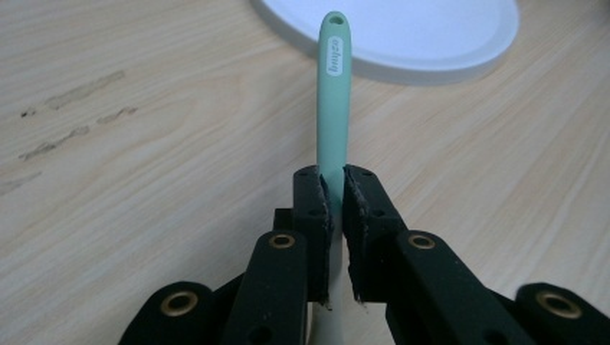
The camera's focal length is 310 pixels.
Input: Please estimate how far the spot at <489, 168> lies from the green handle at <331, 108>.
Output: 0.116 meters or so.
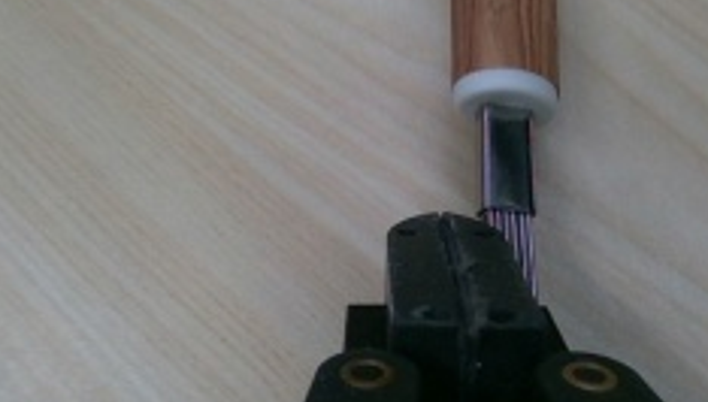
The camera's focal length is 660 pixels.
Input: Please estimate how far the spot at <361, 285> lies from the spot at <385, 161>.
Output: 0.027 meters or so.
